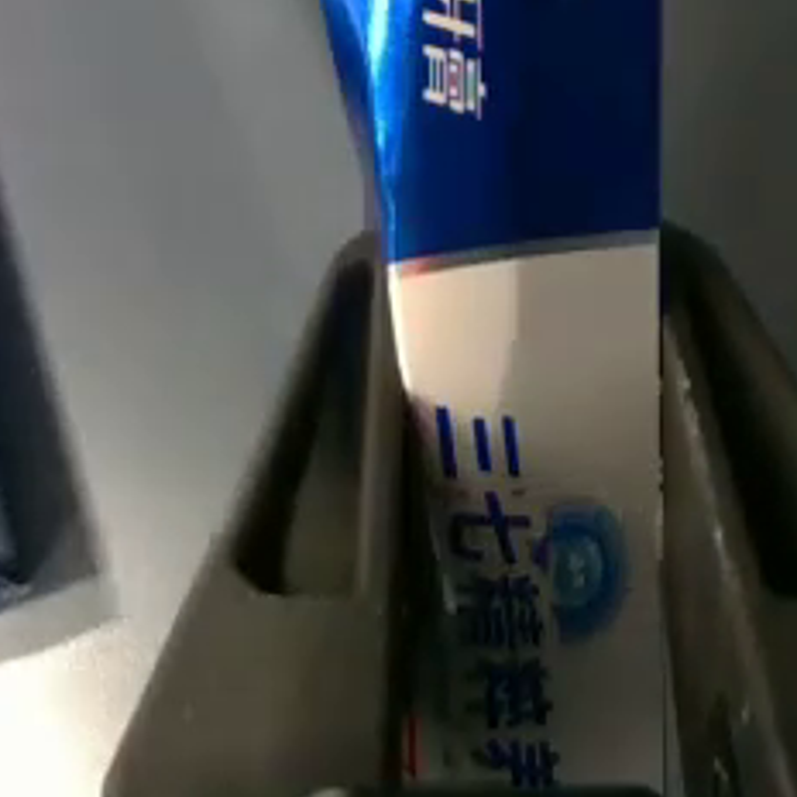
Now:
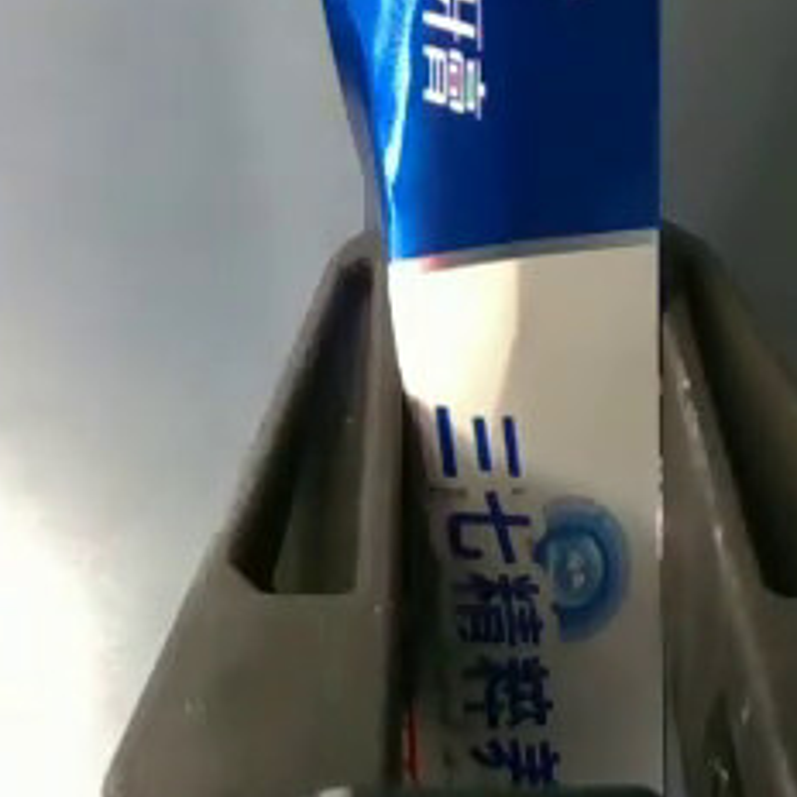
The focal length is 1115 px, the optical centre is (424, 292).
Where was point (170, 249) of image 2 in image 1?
[188, 216]
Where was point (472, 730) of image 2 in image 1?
moved
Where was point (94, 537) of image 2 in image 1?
[186, 466]
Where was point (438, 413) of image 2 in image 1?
moved
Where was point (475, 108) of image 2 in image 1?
moved
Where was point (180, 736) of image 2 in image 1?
on the gripper
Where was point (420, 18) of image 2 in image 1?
moved
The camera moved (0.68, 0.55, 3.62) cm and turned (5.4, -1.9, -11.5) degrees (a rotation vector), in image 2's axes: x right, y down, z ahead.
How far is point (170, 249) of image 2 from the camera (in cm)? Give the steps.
Match in image 1: (188, 216)
Lens distortion: small
Corrected for the turn = (188, 216) rotated by (-5.4, 1.9, 11.5) degrees = (236, 279)
Parallax in x = 236 - 170 = 66 px
Pixels from centre = 236 - 424 = -188 px
Depth = (focal length · move right - pixels from centre · move ahead) / parallax = (1115 · 0.68 - (-188) · 3.62) / 66 = (758.2 - (-680.56)) / 66 = 1438.76 / 66 = 21.8 cm
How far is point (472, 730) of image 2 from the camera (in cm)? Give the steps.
Match in image 1: it moved, so can't triangulate
Depth ≈ 10.3 cm
